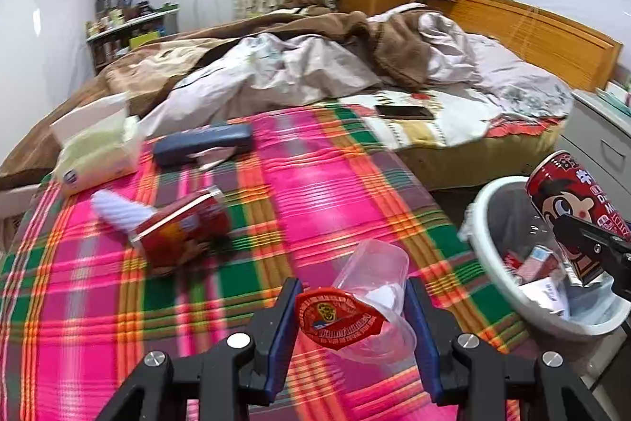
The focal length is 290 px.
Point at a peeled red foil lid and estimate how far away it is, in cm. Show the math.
Pixel: (340, 320)
Opposite edges: (296, 296), (366, 338)
Size in pixels = √((366 − 296)² + (338 − 296)²) = 82 px
Real size ≈ 2.7 cm
Depth = focal length × real size / size in pixels = 290 × 2.7 / 82 = 9.5 cm
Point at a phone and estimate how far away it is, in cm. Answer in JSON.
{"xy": [404, 113], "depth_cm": 75.0}
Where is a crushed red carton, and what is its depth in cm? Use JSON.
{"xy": [185, 229], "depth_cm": 20.6}
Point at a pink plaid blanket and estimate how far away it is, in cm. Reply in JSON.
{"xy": [309, 191], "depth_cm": 31.2}
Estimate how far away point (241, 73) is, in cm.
57.9
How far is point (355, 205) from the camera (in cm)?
30.3
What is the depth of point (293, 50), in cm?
71.4
